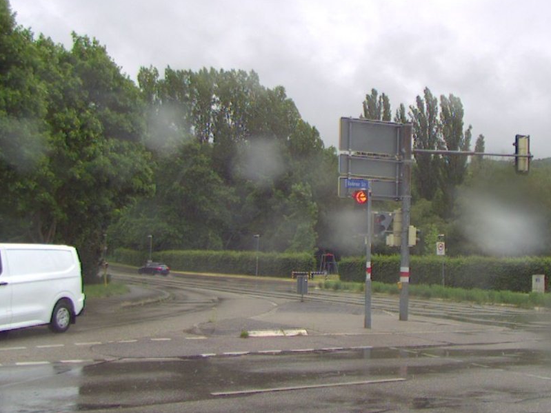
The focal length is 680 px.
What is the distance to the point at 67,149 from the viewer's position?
28.3 meters

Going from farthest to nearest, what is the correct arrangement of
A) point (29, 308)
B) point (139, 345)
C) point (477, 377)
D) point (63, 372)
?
point (63, 372) > point (29, 308) > point (139, 345) > point (477, 377)

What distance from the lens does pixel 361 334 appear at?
15.0 metres

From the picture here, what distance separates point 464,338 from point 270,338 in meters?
4.22

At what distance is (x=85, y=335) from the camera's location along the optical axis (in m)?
13.9

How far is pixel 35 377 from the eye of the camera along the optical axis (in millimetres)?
14478

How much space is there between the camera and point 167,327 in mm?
14853

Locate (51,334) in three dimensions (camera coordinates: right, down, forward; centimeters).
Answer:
(-491, 270, 1475)

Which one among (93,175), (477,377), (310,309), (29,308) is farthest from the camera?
(93,175)

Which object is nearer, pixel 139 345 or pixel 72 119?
pixel 139 345

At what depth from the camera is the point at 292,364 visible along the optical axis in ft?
34.0

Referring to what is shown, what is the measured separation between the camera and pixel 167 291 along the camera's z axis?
34.9 m

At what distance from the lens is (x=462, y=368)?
33.2 feet

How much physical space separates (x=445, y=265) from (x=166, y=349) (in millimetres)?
46818

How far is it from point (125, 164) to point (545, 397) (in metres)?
23.8

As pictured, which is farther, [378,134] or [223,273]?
[223,273]

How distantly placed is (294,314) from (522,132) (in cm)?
1081

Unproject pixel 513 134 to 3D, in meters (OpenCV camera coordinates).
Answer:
(8.34, -2.40, 24.02)

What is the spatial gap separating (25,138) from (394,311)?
648 inches

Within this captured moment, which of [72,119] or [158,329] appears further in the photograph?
[72,119]

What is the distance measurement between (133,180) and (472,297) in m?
18.4

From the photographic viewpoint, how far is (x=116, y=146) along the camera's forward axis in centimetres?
3045

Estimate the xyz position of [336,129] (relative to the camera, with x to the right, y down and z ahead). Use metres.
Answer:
(1.93, -2.28, 21.40)
